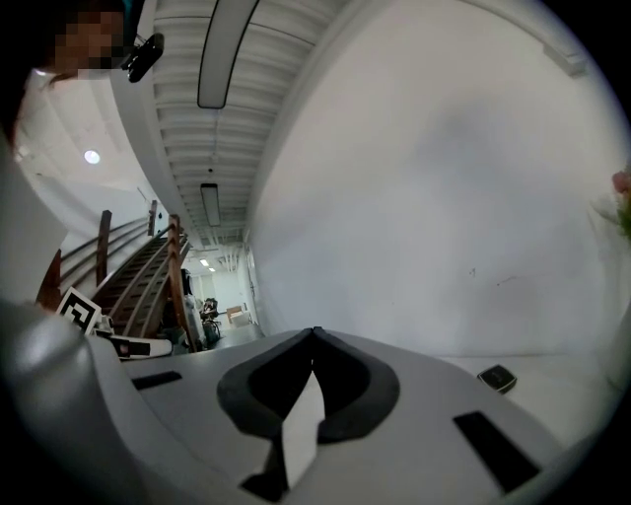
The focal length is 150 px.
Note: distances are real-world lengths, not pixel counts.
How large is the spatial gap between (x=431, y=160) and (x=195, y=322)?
3.204m

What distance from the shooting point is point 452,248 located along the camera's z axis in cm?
27.8

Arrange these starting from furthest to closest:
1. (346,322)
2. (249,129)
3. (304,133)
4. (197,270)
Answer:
1. (197,270)
2. (249,129)
3. (304,133)
4. (346,322)

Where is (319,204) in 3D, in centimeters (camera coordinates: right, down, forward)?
(2.4, -24.0, 70.6)

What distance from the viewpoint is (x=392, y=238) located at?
1.358 feet

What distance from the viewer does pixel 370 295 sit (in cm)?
50.3

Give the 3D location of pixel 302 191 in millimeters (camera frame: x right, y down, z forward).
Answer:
(-76, -367, 841)

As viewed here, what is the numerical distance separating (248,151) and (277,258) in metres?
1.328

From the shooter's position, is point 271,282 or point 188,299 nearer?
point 271,282

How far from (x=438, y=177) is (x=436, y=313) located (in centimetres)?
34.8

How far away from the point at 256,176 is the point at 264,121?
0.763 m

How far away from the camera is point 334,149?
0.571 m

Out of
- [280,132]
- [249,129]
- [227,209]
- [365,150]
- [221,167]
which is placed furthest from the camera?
[227,209]

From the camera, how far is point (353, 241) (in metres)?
0.551

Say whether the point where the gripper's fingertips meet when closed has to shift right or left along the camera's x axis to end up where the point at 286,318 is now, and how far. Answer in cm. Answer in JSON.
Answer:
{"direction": "left", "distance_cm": 26.1}

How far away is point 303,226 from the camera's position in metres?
0.866

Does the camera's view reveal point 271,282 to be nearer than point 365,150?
No

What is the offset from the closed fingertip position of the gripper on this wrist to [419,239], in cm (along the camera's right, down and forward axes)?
(28.4, -9.2, 24.0)

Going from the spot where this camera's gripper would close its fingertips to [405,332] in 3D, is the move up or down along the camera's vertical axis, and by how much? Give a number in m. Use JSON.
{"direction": "down", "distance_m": 0.193}

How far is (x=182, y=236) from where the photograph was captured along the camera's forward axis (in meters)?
2.355

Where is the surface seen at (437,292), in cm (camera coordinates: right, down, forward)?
(31.4, 9.9, 31.2)

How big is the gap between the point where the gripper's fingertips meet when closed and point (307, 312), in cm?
89.8

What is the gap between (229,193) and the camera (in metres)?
2.108

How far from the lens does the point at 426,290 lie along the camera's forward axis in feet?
1.106

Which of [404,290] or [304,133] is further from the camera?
[304,133]

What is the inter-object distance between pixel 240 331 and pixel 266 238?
2.927 meters

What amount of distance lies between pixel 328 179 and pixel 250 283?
297.1 cm
